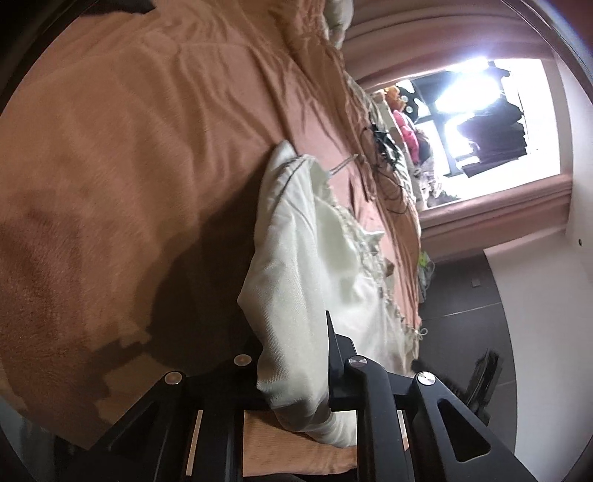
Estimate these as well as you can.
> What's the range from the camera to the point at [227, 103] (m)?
I'd estimate 0.210 meters.
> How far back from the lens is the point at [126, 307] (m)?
Roughly 0.096 meters from the viewpoint.
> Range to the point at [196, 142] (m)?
Depth: 0.161 meters.
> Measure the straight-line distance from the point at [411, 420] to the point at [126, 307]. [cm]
I'd say 13.9 centimeters.
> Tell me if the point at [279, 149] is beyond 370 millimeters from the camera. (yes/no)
no
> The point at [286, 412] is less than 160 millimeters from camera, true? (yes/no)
yes
